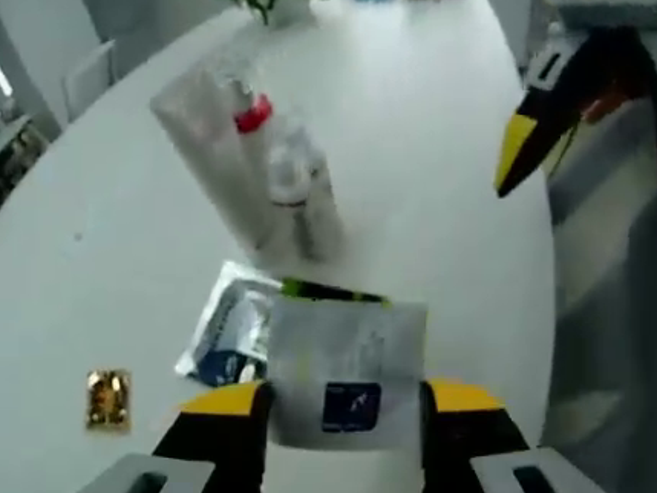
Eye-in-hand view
Operator: The flat white sachet at x=345, y=372 further away than the round white table at x=100, y=253?
Robot: No
Operator: Report the point-to-point distance between the silvery packet at x=225, y=333 and the flat white sachet at x=345, y=372.
Robot: About 178 millimetres
Operator: Quick one: depth of the silvery packet at x=225, y=333?
Robot: About 268 millimetres
Operator: Find the distance between the red-capped pump bottle at x=256, y=115 and the camera.
Robot: About 232 millimetres
Operator: Depth reading at the small gold wrapper at x=106, y=395?
Robot: About 245 millimetres
Operator: What's the camera's distance to the tall white tube at x=205, y=144?
Robot: About 192 millimetres
Operator: Which object, the spot at x=489, y=270 or the spot at x=336, y=43, has more distance to the camera?
Robot: The spot at x=336, y=43
Operator: Work out whether the spot at x=103, y=172 or the spot at x=160, y=296 is the more distant one.
Robot: The spot at x=103, y=172
